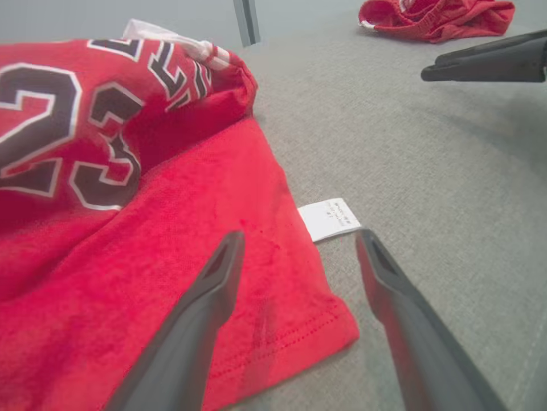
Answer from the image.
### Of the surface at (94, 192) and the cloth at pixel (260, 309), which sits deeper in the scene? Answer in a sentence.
Between the surface at (94, 192) and the cloth at pixel (260, 309), the more distant from the lens is the surface at (94, 192).

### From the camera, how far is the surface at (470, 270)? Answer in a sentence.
The camera sees the surface at (470, 270) at a depth of 14.4 cm.

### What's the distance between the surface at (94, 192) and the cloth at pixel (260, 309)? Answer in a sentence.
Measured point to point, the surface at (94, 192) and the cloth at pixel (260, 309) are 11.3 cm apart.

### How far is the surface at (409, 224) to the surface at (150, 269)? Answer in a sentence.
The actual distance between the surface at (409, 224) and the surface at (150, 269) is close to 14.5 cm.

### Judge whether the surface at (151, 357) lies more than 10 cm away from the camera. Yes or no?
no

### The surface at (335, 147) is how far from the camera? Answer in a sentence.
In camera coordinates, the surface at (335, 147) has a depth of 20.7 cm.

